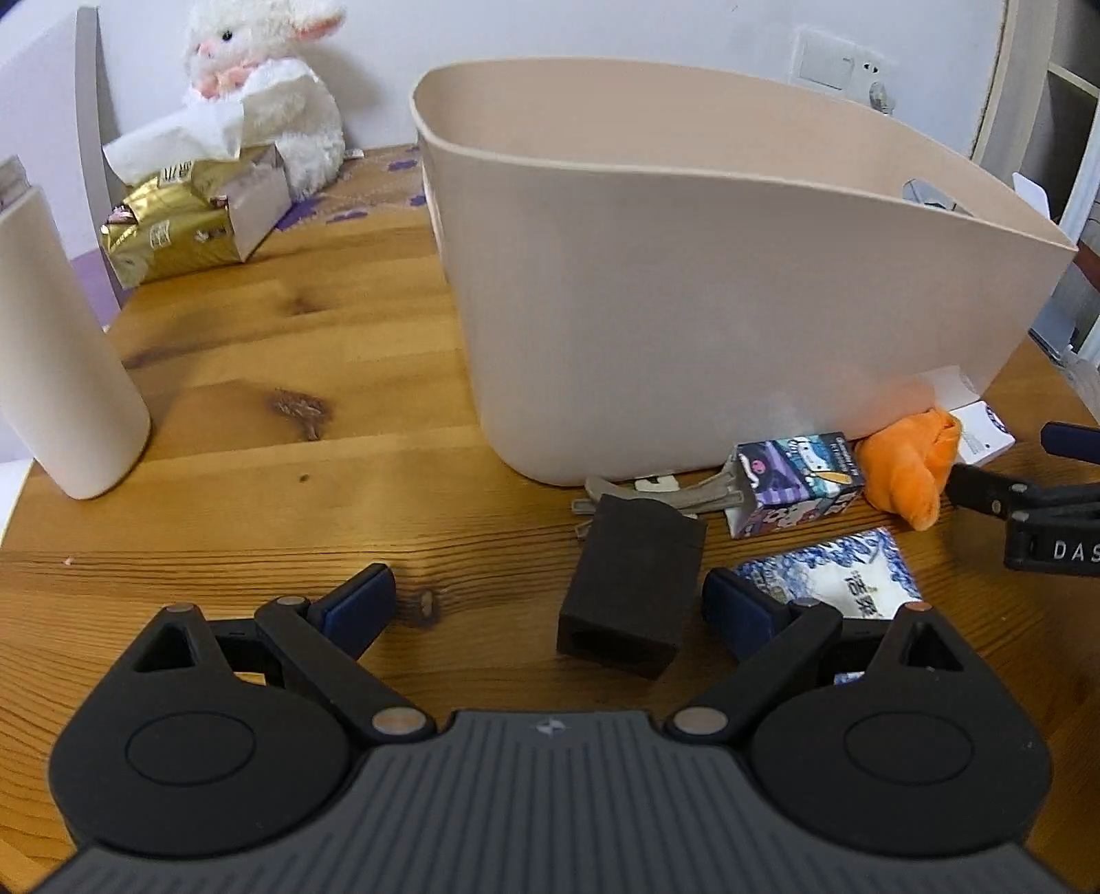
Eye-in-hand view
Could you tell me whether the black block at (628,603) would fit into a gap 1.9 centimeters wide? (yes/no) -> no
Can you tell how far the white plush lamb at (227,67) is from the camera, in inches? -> 10 inches
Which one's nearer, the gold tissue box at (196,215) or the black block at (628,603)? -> the black block
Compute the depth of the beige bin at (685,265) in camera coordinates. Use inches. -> 4 inches
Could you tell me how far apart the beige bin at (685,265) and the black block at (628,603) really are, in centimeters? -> 8 centimeters
